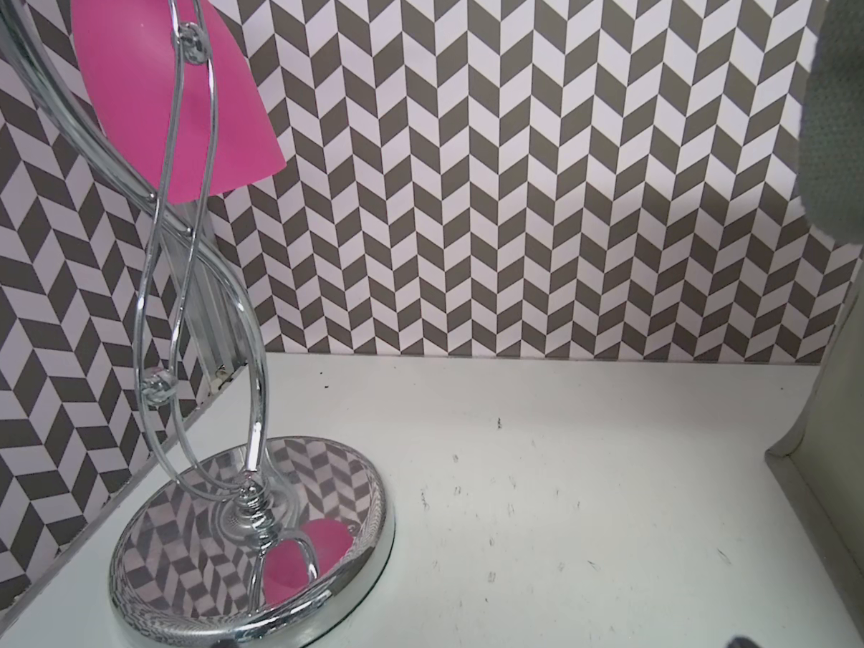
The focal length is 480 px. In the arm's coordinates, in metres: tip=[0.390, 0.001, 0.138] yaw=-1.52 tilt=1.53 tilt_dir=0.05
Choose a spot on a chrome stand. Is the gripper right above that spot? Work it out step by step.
Chrome stand: at (255, 551)
Spot straight below the gripper: below the image
Offset right in the image ≈ -0.109 m
Offset up in the image ≈ 0.136 m
Image right, in the arm's axes = (cos(yaw), sin(yaw)) = (cos(-1.52), sin(-1.52)) = (0.051, -0.999)
Image up, in the arm's axes = (-sin(yaw), cos(yaw)) = (0.999, 0.051)
Move = offset right × image right + offset up × image up = -0.109 × (0.051, -0.999) + 0.136 × (0.999, 0.051) = (0.130, 0.116) m
New position = tip + move = (0.390, 0.001) + (0.130, 0.116) = (0.520, 0.117) m
Distance to move = √(0.130² + 0.116²) = 0.174 m
Lined up (within 0.02 m)? 0.174 ≥ 0.02, so no
